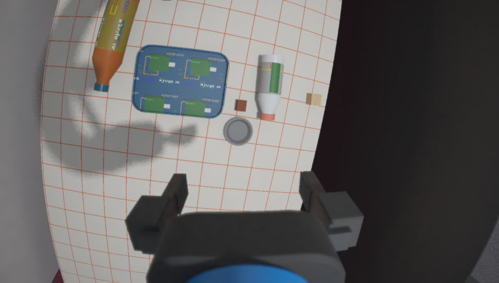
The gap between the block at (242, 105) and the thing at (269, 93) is 1 in.
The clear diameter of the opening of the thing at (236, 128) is 2 in.
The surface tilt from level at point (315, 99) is 0 deg.
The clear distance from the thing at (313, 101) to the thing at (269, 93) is 3 in.
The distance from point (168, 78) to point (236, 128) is 7 in.
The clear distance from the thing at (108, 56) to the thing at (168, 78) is 1 in.
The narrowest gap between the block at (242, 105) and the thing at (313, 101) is 5 in.
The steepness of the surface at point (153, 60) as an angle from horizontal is 0 deg.
